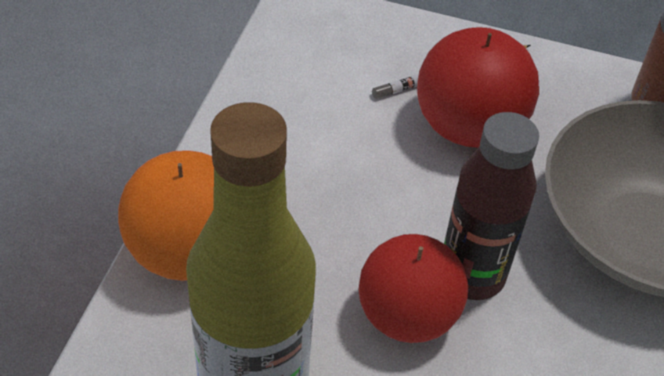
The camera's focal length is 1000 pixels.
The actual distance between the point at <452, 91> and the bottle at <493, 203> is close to 0.13 meters.
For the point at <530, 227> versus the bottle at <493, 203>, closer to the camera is the bottle at <493, 203>.
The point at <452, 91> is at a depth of 0.65 meters.
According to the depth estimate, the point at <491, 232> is 0.57 meters from the camera.
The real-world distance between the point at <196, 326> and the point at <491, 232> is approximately 0.19 meters.
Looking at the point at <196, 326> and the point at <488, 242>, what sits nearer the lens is the point at <196, 326>.
